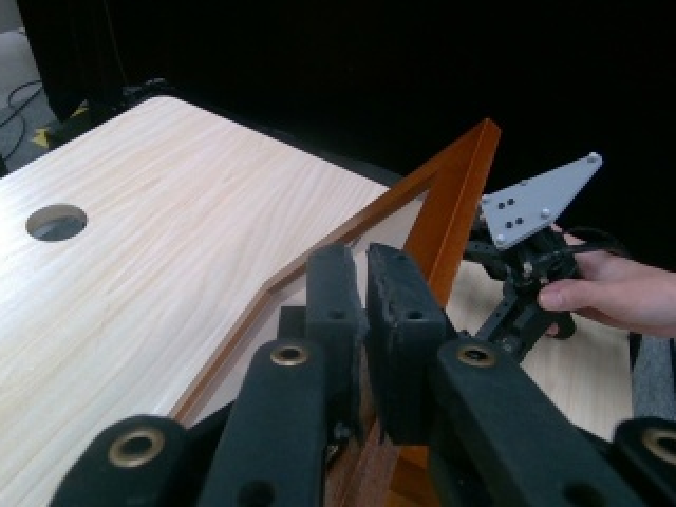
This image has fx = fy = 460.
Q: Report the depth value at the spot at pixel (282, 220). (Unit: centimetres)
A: 47.2 centimetres
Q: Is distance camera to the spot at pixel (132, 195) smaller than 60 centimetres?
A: yep
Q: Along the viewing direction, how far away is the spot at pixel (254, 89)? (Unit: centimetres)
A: 117.4 centimetres
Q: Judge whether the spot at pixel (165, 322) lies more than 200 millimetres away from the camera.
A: yep
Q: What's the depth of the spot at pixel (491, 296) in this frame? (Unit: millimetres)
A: 461 millimetres
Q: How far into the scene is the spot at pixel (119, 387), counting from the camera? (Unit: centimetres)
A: 31.5 centimetres
